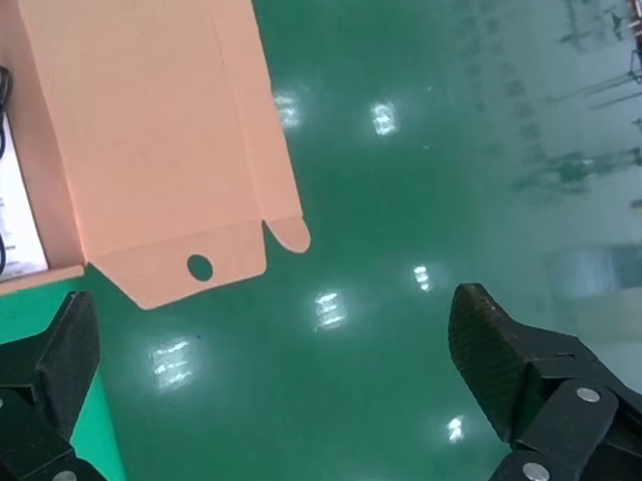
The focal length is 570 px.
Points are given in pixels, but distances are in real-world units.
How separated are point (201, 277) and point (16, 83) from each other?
0.197m

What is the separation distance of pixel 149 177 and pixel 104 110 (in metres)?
0.059

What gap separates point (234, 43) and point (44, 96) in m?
0.220

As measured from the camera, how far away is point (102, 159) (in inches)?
15.52

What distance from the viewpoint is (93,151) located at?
0.389m

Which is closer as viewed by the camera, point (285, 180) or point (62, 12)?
point (62, 12)

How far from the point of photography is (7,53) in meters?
0.379

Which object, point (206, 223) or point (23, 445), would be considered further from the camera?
point (206, 223)

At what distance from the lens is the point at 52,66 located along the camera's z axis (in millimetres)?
376

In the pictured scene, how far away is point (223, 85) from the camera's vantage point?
513 millimetres

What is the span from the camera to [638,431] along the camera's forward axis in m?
0.105

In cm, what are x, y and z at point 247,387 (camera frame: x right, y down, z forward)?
(-6.2, 12.3, 46.1)

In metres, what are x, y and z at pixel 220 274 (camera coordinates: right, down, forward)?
(-0.084, 0.029, 0.463)

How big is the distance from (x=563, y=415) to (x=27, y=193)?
389mm

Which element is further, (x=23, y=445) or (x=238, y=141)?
(x=238, y=141)

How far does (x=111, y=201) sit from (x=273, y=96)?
0.236m

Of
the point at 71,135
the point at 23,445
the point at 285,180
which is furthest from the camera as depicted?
the point at 285,180

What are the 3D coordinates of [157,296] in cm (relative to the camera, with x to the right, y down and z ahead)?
(-12.2, 4.2, 40.6)

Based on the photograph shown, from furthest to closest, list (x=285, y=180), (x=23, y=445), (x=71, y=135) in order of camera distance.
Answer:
(x=285, y=180)
(x=71, y=135)
(x=23, y=445)

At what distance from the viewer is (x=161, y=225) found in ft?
1.391

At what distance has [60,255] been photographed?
14.93 inches

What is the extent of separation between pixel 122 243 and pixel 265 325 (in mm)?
158

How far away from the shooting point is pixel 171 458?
0.386 meters
